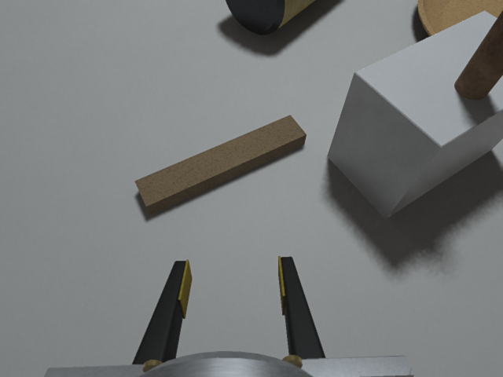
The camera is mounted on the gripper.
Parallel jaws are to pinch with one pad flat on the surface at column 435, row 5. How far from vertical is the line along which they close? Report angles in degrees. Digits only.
23
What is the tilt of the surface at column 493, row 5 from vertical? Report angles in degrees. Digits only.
90
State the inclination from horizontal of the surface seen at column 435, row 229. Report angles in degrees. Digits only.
0
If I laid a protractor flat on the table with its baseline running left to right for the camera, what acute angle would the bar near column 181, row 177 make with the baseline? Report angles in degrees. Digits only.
29
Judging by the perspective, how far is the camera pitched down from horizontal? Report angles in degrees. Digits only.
59
